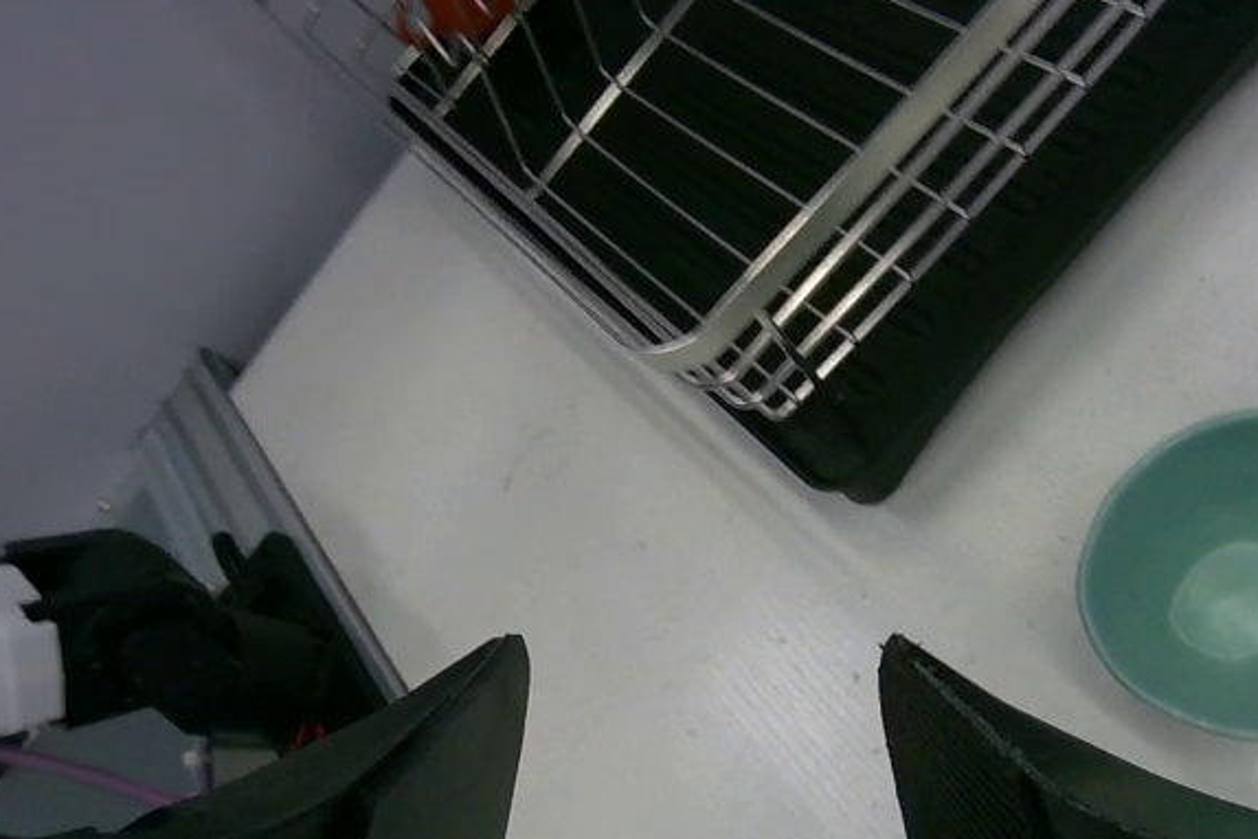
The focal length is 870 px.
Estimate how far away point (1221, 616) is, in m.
0.285
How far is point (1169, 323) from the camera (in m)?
0.319
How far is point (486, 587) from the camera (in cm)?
44.8
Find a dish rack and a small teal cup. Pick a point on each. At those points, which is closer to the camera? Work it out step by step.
Dish rack: at (780, 247), depth ≈ 23.2 cm
Small teal cup: at (1239, 552), depth ≈ 28.5 cm
Depths: 23.2 < 28.5
Closer to the camera: dish rack
